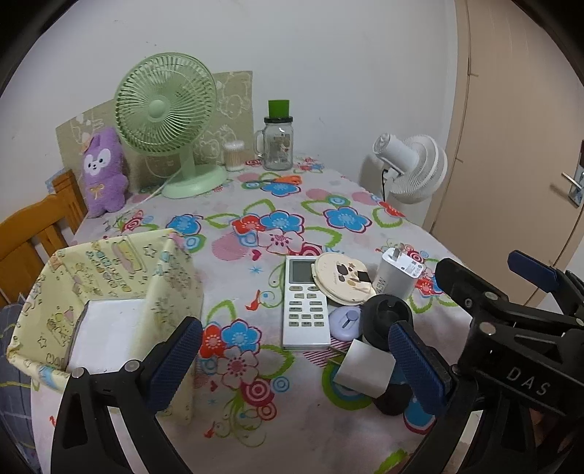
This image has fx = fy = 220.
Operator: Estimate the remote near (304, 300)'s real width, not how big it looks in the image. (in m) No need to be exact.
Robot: About 0.04 meters.
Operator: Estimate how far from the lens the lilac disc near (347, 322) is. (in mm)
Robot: About 216 millimeters.
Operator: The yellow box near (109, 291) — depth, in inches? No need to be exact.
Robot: About 8 inches.
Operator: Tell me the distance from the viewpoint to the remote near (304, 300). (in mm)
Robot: About 225 millimeters.
